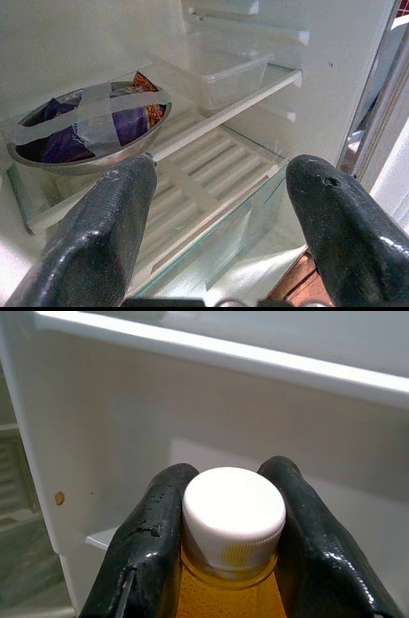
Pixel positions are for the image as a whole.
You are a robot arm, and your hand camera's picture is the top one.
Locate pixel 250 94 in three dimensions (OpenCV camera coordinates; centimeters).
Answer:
(5.7, -7.4, 33.5)

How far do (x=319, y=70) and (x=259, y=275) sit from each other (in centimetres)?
42.6

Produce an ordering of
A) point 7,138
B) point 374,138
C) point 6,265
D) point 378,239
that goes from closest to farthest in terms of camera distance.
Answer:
point 378,239 → point 6,265 → point 7,138 → point 374,138

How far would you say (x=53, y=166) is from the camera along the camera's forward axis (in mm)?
218

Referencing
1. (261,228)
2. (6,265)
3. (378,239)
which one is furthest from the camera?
(261,228)

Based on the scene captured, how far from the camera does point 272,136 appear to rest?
0.50m

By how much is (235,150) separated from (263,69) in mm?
196

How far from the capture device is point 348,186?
2.71 inches

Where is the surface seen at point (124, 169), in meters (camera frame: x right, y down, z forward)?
(-0.025, 0.005, 0.080)

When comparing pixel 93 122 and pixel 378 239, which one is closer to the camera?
pixel 378 239

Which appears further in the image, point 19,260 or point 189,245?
point 189,245

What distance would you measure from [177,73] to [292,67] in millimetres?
181

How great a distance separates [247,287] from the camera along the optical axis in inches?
21.00

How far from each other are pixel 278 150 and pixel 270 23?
0.747 feet

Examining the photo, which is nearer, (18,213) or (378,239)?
(378,239)

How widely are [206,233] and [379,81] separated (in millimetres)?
309

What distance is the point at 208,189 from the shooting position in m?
0.42

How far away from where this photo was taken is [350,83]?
34.5 cm

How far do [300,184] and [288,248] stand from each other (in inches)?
22.29

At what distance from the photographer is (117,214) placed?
0.208 ft

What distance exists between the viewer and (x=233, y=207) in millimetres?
411

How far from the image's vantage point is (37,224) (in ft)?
0.66

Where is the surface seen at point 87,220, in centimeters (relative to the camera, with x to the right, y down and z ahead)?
(-2.8, 1.6, 6.0)
